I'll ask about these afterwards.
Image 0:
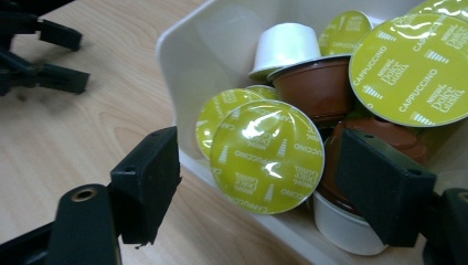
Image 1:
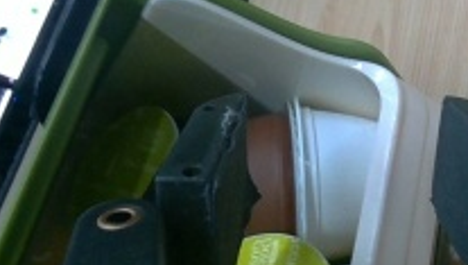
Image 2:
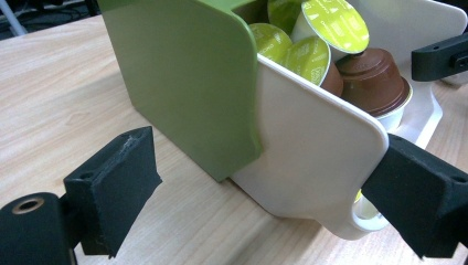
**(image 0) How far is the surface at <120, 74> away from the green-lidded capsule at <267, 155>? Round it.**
22 cm

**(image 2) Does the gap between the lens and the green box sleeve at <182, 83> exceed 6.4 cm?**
yes

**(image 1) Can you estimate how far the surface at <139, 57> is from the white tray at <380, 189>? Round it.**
8 cm

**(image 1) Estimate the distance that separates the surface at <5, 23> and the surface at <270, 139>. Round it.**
157 cm

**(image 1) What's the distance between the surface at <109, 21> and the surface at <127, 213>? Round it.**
7 cm

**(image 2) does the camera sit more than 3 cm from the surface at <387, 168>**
yes

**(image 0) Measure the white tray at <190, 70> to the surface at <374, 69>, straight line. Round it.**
9 cm

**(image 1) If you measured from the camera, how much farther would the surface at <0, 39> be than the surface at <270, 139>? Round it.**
137 cm

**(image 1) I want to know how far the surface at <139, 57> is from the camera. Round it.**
15 cm

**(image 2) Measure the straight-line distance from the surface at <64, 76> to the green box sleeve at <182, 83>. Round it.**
20 cm

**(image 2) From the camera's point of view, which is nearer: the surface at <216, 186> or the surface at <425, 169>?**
the surface at <425, 169>

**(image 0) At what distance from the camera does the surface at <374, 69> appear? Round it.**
11 cm

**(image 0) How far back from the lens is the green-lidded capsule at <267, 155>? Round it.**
11 cm

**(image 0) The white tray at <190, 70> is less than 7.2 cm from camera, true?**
no

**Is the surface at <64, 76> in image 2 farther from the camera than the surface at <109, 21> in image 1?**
yes

